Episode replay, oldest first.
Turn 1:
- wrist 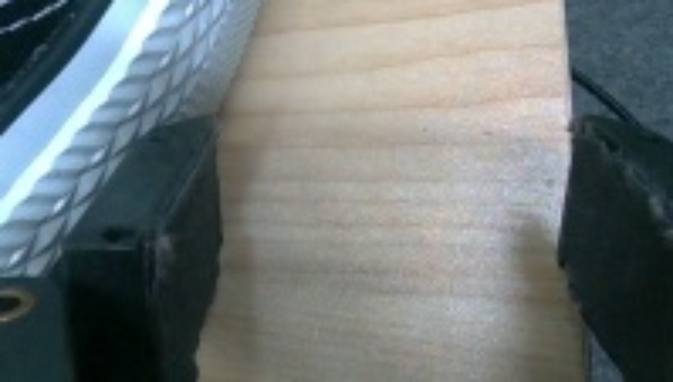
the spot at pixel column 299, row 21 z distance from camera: 13 centimetres
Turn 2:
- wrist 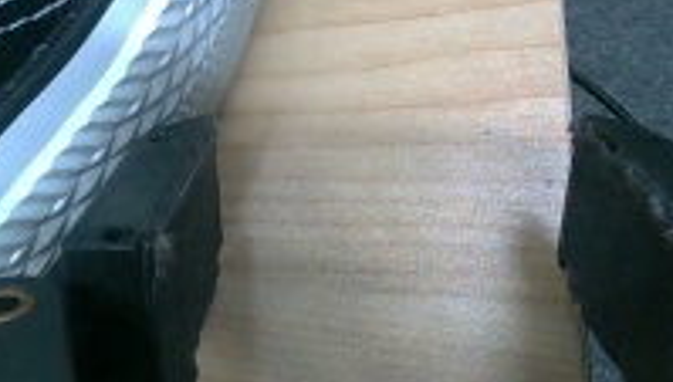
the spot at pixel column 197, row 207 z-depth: 8 centimetres
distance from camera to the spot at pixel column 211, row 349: 11 centimetres
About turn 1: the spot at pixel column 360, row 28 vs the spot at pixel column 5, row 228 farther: the spot at pixel column 360, row 28
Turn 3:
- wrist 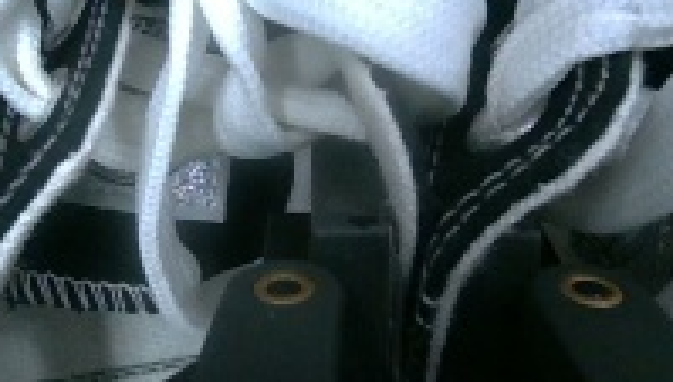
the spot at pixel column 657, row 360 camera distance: 7 centimetres
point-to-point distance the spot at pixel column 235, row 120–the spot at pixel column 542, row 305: 4 centimetres
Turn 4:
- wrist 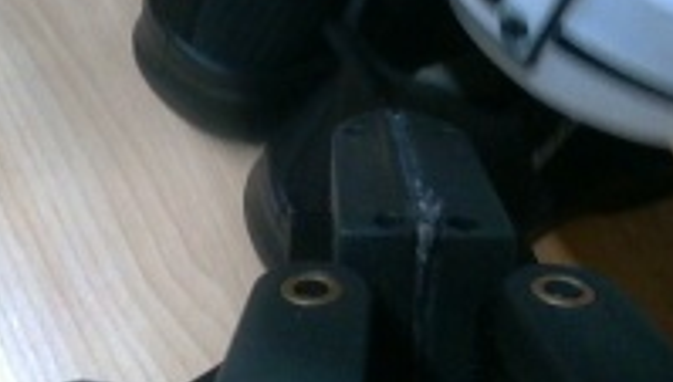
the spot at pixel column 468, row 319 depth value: 9 centimetres
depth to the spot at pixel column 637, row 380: 6 centimetres
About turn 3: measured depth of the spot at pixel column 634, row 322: 7 centimetres
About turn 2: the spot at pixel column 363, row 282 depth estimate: 11 centimetres
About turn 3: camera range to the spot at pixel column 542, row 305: 7 centimetres
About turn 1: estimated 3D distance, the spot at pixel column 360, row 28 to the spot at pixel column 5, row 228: 8 centimetres
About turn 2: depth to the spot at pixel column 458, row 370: 11 centimetres
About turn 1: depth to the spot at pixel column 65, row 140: 8 centimetres
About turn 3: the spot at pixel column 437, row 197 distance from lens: 9 centimetres
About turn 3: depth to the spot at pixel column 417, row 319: 8 centimetres
